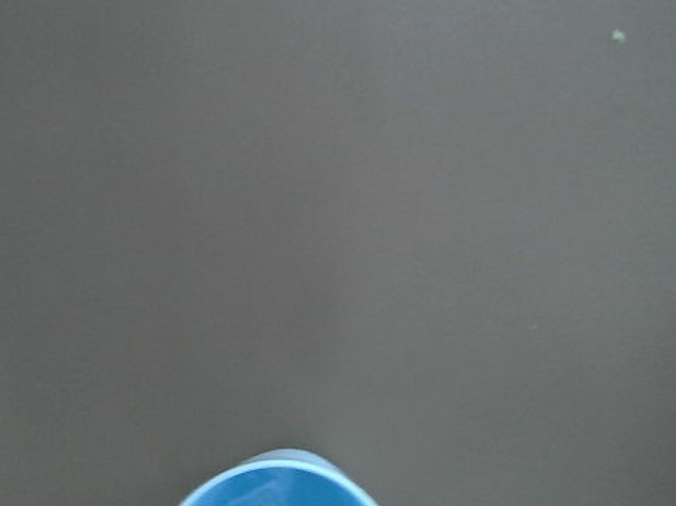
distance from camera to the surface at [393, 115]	11.5 in.
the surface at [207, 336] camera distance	11.0 in.
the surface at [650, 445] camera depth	11.0 in.
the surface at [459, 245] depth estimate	11.3 in.
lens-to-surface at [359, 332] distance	11.1 in.
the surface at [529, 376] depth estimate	11.1 in.
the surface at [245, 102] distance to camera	11.4 in.
